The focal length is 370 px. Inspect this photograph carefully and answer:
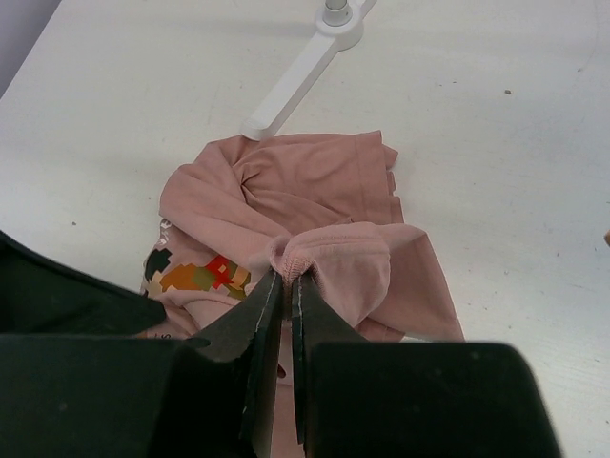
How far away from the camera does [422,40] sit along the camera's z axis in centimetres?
44.0

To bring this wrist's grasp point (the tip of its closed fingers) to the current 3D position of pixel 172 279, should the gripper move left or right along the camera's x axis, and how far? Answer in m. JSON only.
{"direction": "left", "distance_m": 0.118}

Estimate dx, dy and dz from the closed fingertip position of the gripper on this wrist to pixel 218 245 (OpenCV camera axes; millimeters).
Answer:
(-72, -7, 188)

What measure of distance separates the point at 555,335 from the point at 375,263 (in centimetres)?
24.7

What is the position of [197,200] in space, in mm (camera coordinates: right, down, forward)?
(-107, -34, 371)

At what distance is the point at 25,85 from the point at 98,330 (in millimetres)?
582

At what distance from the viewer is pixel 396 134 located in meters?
0.408

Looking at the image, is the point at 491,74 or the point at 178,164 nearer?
the point at 491,74

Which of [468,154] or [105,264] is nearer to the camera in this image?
[468,154]

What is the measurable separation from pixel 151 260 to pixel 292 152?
17.7 centimetres

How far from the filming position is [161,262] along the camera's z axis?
1.194 feet

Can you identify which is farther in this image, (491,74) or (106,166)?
(106,166)

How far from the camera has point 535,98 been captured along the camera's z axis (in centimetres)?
38.5

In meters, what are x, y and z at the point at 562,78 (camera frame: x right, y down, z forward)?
(0.270, -0.163, 0.386)

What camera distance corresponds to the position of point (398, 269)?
29.0 centimetres

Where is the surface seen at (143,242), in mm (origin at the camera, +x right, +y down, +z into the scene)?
(-189, 9, 434)

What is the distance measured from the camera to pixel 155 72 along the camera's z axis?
0.522m

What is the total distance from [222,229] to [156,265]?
7.8 cm

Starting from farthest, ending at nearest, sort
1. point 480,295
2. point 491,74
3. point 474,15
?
point 474,15
point 491,74
point 480,295

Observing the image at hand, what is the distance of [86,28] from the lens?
0.589 meters

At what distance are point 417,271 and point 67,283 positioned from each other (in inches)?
9.02

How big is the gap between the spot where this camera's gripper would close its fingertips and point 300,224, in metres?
0.224

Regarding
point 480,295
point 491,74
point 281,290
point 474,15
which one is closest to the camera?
point 281,290

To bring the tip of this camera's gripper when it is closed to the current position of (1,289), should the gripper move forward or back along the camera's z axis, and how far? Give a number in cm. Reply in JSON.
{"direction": "forward", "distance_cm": 2.1}

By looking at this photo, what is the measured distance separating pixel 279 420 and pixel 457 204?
10.10 inches

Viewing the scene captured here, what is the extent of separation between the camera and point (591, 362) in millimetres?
301

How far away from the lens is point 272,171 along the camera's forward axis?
15.48 inches
